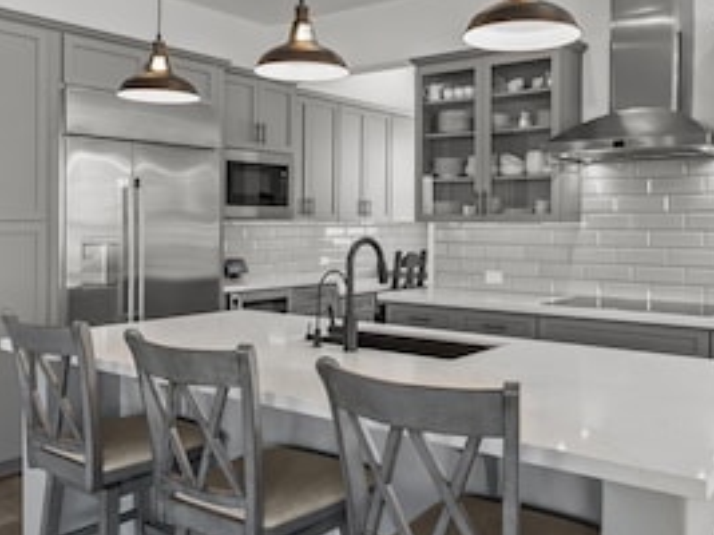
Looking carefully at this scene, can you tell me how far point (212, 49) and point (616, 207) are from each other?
10.6 ft

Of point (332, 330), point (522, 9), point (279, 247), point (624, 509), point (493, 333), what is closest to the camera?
point (624, 509)

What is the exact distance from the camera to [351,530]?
175 centimetres

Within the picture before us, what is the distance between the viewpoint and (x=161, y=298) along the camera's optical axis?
15.9 feet

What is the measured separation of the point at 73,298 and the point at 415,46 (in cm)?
277

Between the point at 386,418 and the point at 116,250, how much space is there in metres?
3.43

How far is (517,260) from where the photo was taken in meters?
4.90

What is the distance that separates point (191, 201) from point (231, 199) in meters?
0.50

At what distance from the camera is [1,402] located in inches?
170

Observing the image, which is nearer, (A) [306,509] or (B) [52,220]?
(A) [306,509]

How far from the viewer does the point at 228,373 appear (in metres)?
1.92

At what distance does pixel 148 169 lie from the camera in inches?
187

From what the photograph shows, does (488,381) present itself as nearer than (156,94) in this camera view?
Yes

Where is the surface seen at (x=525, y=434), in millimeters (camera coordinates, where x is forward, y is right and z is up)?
(1635, 371, -357)

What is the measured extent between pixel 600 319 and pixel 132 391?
7.38 ft

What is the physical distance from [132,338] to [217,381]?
0.28 m

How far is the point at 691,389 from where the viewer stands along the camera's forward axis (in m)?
2.03

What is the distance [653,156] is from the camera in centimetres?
403

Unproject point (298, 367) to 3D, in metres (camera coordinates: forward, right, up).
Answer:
(2.39, -0.17, -0.30)

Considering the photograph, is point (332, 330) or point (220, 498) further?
point (332, 330)

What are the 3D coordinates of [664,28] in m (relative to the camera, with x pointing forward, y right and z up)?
(3.86, 1.67, 1.29)

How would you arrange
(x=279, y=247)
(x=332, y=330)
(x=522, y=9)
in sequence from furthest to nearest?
(x=279, y=247)
(x=332, y=330)
(x=522, y=9)

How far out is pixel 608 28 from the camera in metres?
4.25
